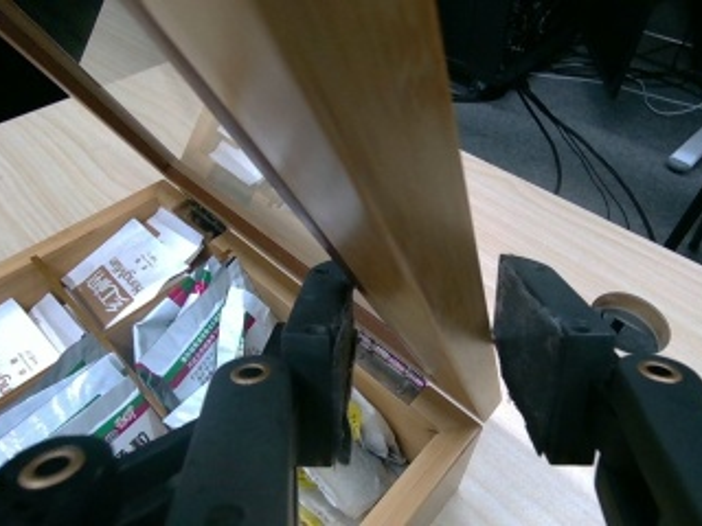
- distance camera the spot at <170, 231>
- ~27.0 centimetres
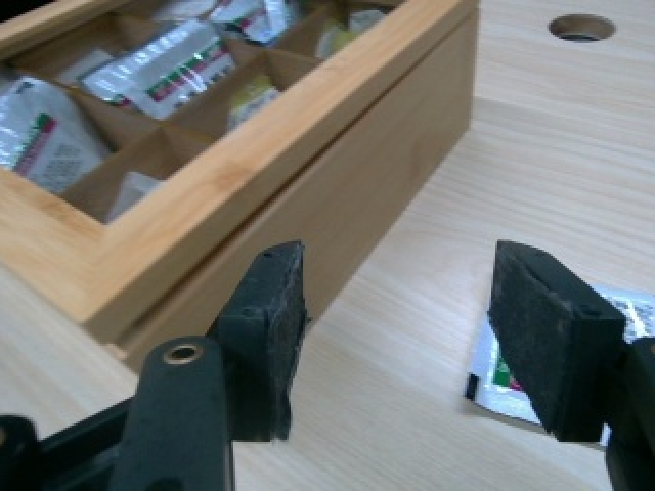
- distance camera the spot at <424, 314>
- ~19.8 centimetres
